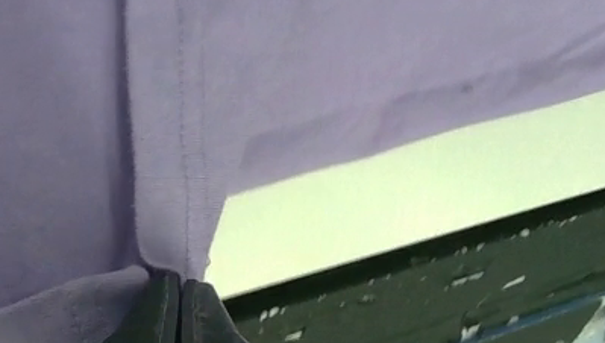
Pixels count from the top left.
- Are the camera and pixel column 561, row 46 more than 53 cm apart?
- No
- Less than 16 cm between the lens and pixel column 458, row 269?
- No
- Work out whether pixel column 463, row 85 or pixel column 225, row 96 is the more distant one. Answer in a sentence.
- Of the two, pixel column 463, row 85 and pixel column 225, row 96, the farther is pixel column 463, row 85.
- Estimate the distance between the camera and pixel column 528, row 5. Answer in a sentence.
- The z-distance from the camera to pixel column 528, row 5 is 27.8 cm.
